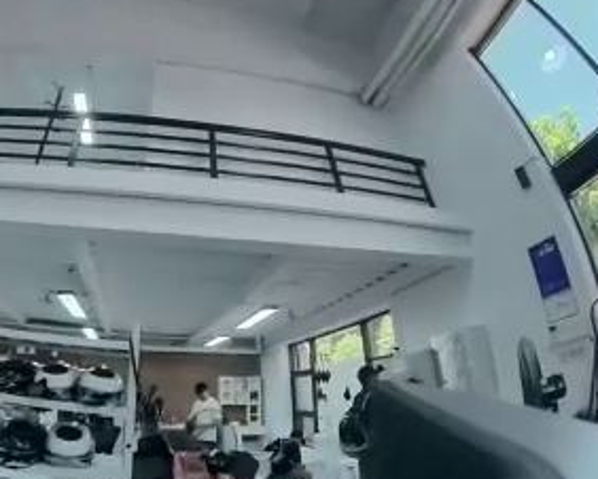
### Report the depth value at point <213, 219>.
around 2.60 meters

### I'd like the distance from the camera to point <264, 100>.
around 4.07 meters

### Please estimate how far point <138, 9> lies from point <264, 100>.
around 2.26 meters

### Could you check which is nearer to the camera, point <297, 444> or point <138, 456>?
point <138, 456>

